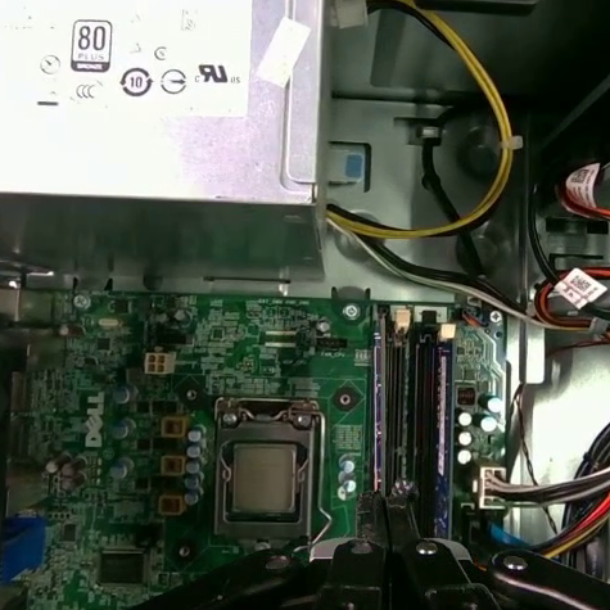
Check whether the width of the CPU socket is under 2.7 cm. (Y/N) N.
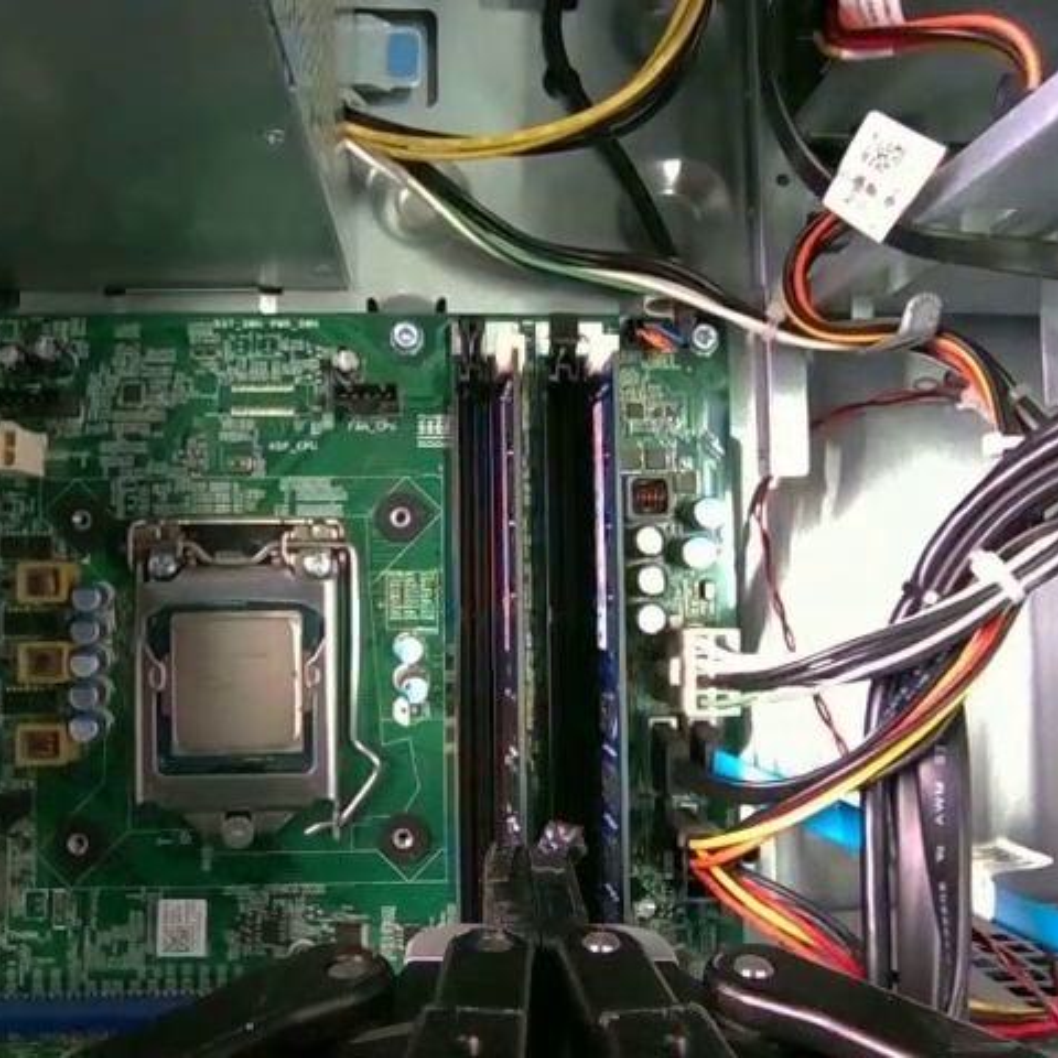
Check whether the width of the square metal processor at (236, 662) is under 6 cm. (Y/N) Y.
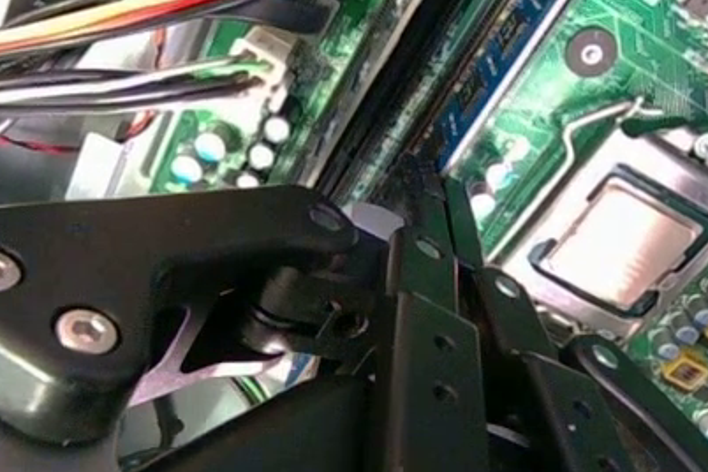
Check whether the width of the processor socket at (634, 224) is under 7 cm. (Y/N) Y.
